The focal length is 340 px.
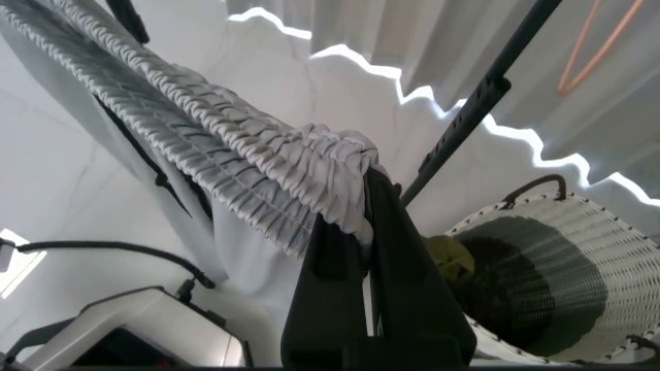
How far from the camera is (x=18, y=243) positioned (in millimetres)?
1010

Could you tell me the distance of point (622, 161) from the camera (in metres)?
1.13

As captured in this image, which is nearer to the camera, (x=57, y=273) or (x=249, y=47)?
(x=57, y=273)

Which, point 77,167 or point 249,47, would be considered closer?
point 77,167

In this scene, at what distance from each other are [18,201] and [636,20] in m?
1.85

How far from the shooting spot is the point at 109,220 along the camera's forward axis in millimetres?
1065

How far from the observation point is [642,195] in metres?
1.25

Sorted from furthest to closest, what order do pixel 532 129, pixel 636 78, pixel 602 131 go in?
pixel 532 129 > pixel 602 131 > pixel 636 78

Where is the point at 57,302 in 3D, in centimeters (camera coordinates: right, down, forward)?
(-78.0, 33.3, 95.6)

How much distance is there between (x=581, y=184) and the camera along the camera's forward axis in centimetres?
127.5

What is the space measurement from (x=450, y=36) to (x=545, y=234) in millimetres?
691

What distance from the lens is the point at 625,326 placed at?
668 millimetres

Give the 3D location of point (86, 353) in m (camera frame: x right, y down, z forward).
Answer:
(-0.494, 0.342, 0.678)

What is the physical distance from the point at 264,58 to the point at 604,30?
44.84 inches

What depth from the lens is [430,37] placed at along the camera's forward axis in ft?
3.63

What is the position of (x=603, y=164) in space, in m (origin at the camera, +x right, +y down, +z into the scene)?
(1.008, -0.084, 1.200)

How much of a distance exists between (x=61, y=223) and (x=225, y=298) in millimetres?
583

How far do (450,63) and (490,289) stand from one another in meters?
0.79

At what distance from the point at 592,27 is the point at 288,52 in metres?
1.04

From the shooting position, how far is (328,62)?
1.42 m

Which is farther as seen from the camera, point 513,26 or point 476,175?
point 476,175

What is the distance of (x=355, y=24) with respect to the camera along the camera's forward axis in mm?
1305

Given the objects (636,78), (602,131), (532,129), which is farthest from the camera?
(532,129)
